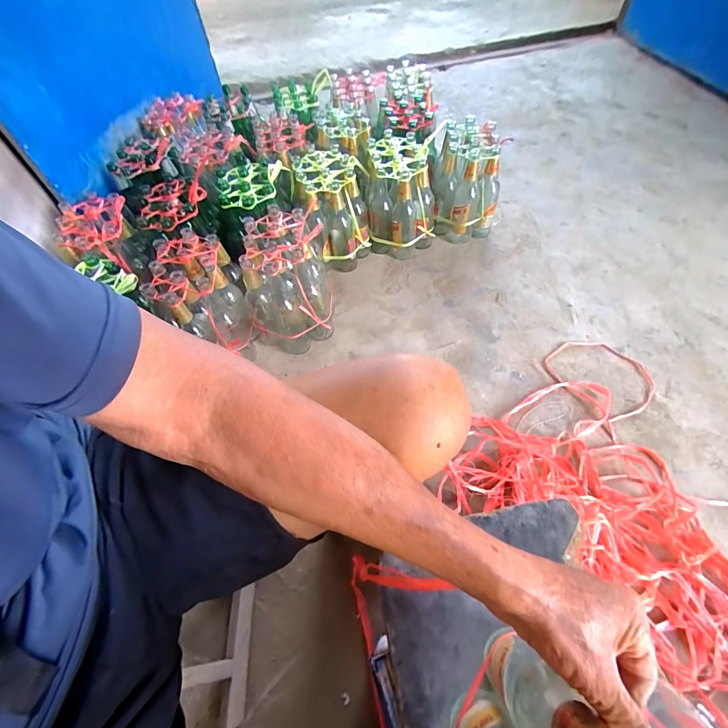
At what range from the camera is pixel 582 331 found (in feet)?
3.072

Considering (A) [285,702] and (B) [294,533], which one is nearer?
(B) [294,533]

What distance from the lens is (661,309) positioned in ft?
3.228

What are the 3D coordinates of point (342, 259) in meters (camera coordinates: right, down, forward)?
(-0.062, -0.307, 1.023)

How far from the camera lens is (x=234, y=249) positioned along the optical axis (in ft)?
3.201

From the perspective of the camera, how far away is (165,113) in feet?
3.931

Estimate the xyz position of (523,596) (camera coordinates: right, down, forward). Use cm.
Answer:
(10.1, 14.7, 22.0)

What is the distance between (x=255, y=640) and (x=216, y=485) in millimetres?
485

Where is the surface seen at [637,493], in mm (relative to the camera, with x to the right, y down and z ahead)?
(557, 263, 709)

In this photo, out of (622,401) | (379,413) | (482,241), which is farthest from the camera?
(482,241)

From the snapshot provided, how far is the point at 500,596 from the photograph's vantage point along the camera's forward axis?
0.728 feet

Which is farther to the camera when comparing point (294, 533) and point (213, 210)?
point (213, 210)

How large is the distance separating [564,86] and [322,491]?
269.4 centimetres

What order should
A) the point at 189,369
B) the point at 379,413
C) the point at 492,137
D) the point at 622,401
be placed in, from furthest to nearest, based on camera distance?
the point at 492,137
the point at 622,401
the point at 379,413
the point at 189,369

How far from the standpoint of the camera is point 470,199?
1.017 meters

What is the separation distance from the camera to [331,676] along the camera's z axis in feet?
1.907

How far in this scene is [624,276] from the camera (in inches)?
41.51

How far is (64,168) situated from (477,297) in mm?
1191

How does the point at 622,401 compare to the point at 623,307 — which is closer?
the point at 622,401

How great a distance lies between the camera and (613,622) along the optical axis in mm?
231

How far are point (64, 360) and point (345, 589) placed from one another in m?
0.654

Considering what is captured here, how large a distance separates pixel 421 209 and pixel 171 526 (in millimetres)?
961

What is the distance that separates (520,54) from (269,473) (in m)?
2.788
